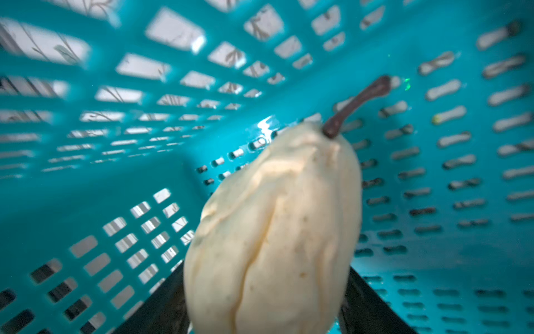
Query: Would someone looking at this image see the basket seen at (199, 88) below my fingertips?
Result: no
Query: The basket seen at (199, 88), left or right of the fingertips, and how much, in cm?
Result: 2.3 centimetres to the left
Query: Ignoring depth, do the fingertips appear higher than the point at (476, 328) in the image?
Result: yes
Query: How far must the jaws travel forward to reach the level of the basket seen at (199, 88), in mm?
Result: 11 millimetres
